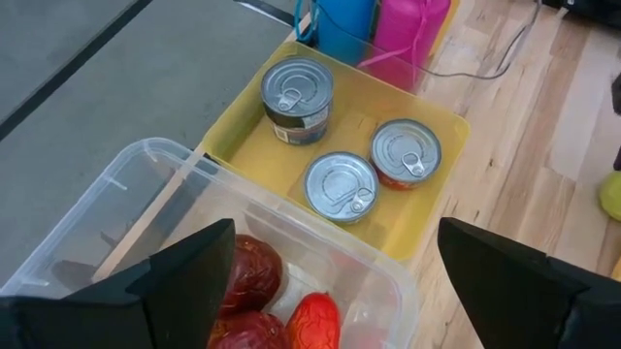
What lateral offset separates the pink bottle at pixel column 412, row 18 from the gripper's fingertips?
Roughly 0.095 m right.
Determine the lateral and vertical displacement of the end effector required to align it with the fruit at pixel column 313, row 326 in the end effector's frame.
It's 0.009 m left and 0.164 m down in the gripper's frame.
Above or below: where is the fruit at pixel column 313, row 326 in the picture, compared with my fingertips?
The fruit at pixel column 313, row 326 appears below the fingertips in the picture.
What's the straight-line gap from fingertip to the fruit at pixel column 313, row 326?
0.204 m.
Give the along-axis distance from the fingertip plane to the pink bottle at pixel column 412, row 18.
The pink bottle at pixel column 412, row 18 is 0.270 m ahead.
